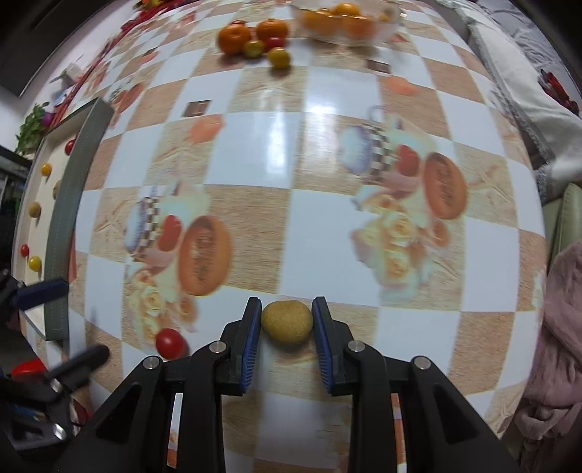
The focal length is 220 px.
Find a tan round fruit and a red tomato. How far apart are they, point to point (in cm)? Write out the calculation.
Tan round fruit: at (287, 321), depth ≈ 10.5 cm
Red tomato: at (170, 344), depth ≈ 11.9 cm
Gap in the image plane ≈ 7.8 cm
Depth gap = 11.9 − 10.5 = 1.4 cm
Straight-line distance = √(gap in the image plane² + depth gap²) = √(7.8² + 1.4²) = 7.9 cm
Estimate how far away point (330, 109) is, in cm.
14.3
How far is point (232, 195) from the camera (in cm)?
14.1
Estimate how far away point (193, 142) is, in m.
0.152
